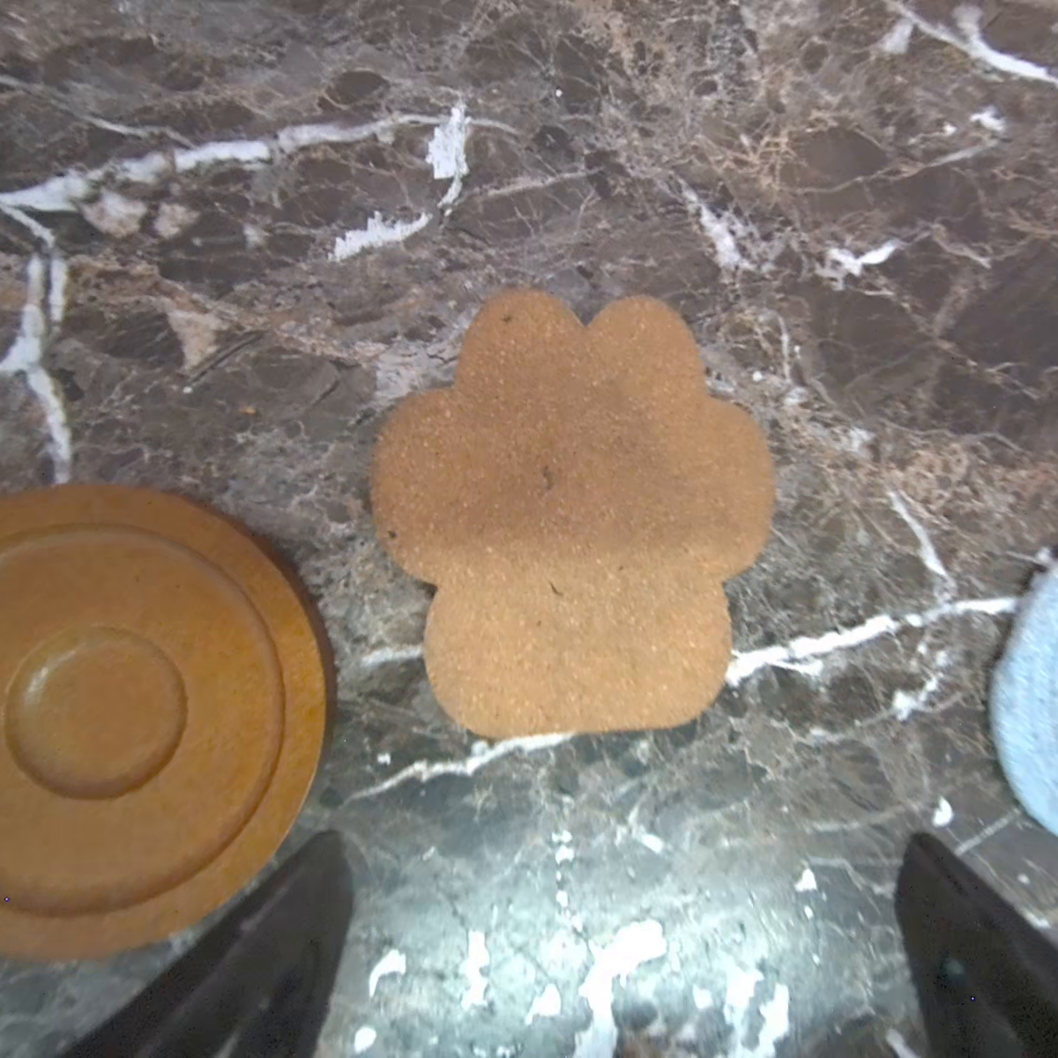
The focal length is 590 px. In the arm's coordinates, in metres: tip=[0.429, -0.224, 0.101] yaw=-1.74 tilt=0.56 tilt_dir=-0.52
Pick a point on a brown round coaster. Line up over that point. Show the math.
Brown round coaster: pixel (78, 685)
Going straight down, the gripper lands at: (554, 733)
Error right in the image ≈ -0.119 m
Error up in the image ≈ 0.018 m
Image right, in the arm's axes = (cos(yaw), sin(yaw)) = (cos(-1.74), sin(-1.74)) = (-0.168, -0.986)
Image up, in the arm's axes = (-sin(yaw), cos(yaw)) = (0.986, -0.168)
Move = error right · image right + error up · image up = -0.119 · (-0.168, -0.986) + 0.018 · (0.986, -0.168) = (0.038, 0.114) m
New position = tip + move = (0.429, -0.224) + (0.038, 0.114) = (0.467, -0.110) m
Distance to move = √(0.038² + 0.114²) = 0.120 m
Already lined up (within 0.02 m)? 0.120 ≥ 0.02, so no
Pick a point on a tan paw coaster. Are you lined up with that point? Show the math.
Tan paw coaster: pixel (572, 490)
Going straight down, the gripper lands at: (554, 733)
Error right in the image ≈ 0.005 m
Error up in the image ≈ 0.066 m
Image right, in the arm's axes = (cos(yaw), sin(yaw)) = (cos(-1.74), sin(-1.74)) = (-0.168, -0.986)
Image up, in the arm's axes = (-sin(yaw), cos(yaw)) = (0.986, -0.168)
Move = error right · image right + error up · image up = 0.005 · (-0.168, -0.986) + 0.066 · (0.986, -0.168) = (0.064, -0.016) m
New position = tip + move = (0.429, -0.224) + (0.064, -0.016) = (0.493, -0.240) m
Distance to move = √(0.064² + (-0.016)²) = 0.066 m
Lined up (within 0.02 m)? 0.066 ≥ 0.02, so no
